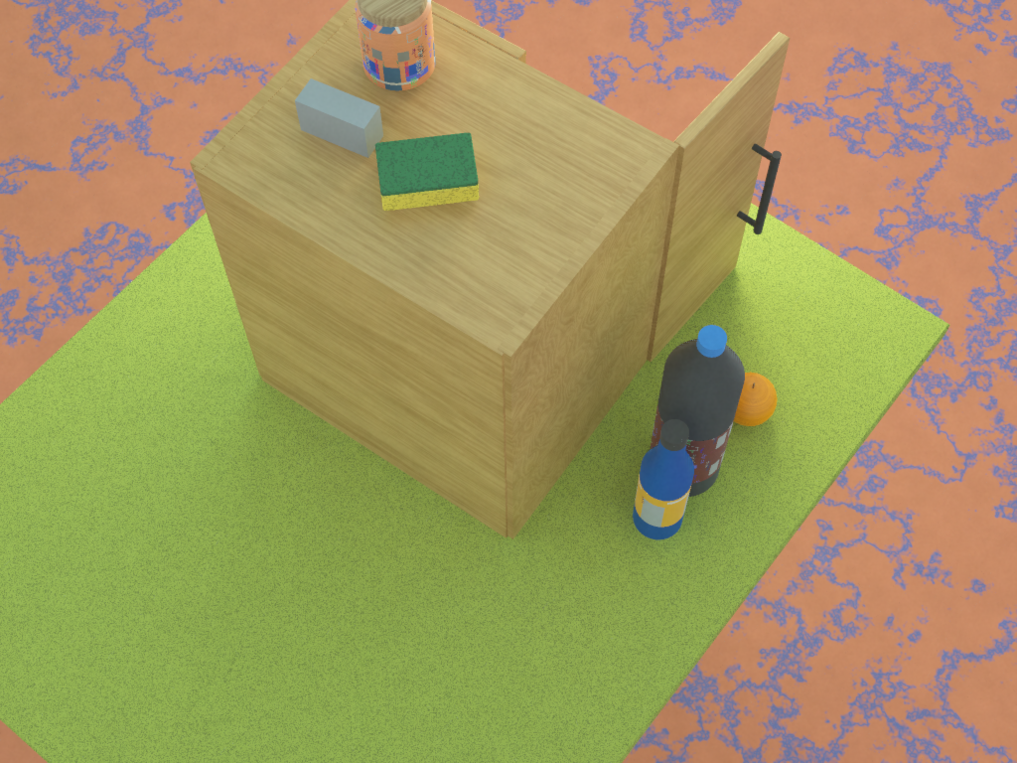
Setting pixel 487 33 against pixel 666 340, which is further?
pixel 666 340

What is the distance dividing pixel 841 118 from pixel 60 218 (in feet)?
5.28

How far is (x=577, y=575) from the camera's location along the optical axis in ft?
5.72

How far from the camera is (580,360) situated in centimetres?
159.5

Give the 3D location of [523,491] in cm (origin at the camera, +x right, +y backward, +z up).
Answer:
(1.8, -168.5, -12.5)

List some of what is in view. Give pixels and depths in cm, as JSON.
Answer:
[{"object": "sponge", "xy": [427, 171], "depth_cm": 143.4}, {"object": "block", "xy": [339, 117], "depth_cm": 144.6}]

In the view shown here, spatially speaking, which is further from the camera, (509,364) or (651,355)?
(651,355)

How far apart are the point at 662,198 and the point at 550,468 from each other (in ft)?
1.22

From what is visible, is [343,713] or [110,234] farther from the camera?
[110,234]

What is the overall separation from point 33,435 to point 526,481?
63.5 cm

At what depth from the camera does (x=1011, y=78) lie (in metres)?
3.11

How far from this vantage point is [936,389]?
2.76m

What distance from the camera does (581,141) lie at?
58.60 inches

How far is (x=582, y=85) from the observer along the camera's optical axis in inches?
122.53

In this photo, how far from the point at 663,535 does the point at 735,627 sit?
2.805 ft

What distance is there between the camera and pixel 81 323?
9.339ft

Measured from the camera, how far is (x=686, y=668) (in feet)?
5.54

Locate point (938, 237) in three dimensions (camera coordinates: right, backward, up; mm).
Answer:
(851, -2924, 284)
